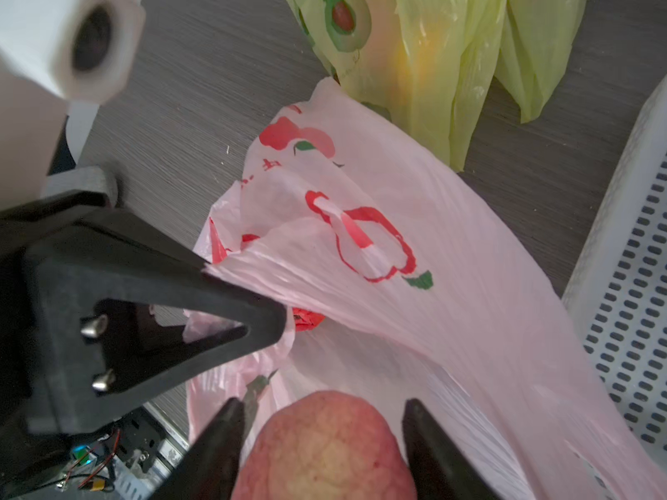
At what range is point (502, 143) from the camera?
0.280 m

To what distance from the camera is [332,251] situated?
117 millimetres

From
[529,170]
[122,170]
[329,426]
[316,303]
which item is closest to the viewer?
[329,426]

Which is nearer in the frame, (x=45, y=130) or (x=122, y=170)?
(x=45, y=130)

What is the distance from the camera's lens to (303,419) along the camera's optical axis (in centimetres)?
8.1

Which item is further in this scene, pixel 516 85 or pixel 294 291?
pixel 516 85

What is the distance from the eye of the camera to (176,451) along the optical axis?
0.367 m

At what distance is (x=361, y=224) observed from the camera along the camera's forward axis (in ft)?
0.406

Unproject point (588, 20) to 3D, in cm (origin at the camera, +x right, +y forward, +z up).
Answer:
(23.8, 26.5, 20.0)

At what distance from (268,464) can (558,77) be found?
1.072 ft

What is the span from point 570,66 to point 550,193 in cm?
11.4

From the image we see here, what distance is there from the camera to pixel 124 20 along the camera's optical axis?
0.081m

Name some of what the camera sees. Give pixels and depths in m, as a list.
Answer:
- peach (327,450): 0.074 m

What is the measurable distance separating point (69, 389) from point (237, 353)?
5.4 centimetres

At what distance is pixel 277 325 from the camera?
115 mm

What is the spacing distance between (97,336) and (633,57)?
1.401 ft

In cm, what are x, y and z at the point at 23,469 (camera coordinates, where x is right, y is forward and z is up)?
(-31.0, 27.5, -20.6)

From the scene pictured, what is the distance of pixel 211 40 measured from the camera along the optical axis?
0.377 m
